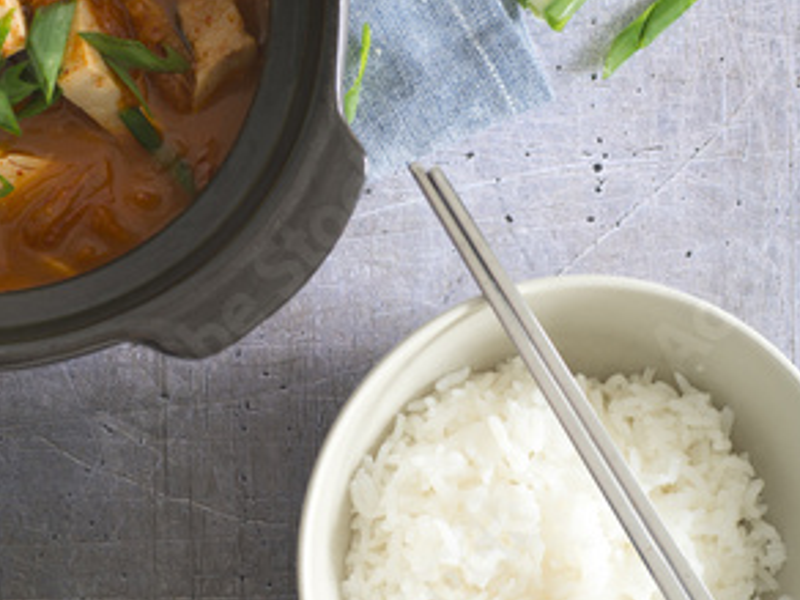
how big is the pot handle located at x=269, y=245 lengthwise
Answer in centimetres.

5.5 cm

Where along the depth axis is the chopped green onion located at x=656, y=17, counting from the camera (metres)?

0.461 m

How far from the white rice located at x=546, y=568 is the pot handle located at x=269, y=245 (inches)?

4.0 in

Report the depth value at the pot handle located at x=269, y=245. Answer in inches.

15.3 in

